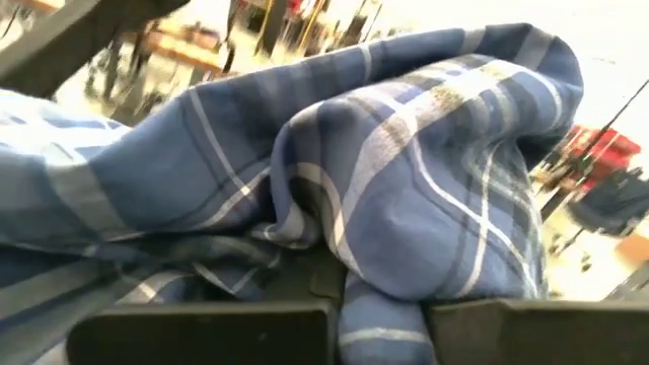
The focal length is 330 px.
Can you estimate how far the spot at pixel (x=452, y=224) is from the blue checked cloth @ (x=407, y=173)?

About 1.4 centimeters apart.

For this image, determine the depth of the spot at pixel (x=215, y=70).

The spot at pixel (x=215, y=70) sits about 144.5 centimeters away.

Estimate depth: the spot at pixel (x=339, y=194).

I'd estimate 7.3 centimeters.

please estimate depth for the blue checked cloth @ (x=407, y=173)

Roughly 6.6 centimeters from the viewpoint.

closest to cam between the spot at pixel (x=42, y=25) and the spot at pixel (x=320, y=230)?

Closer: the spot at pixel (x=320, y=230)

Along the viewing direction, how far away is the spot at pixel (x=407, y=231)?

About 6.3 centimeters from the camera.

What is the depth value of the spot at pixel (x=395, y=246)?

Around 6.3 centimeters.

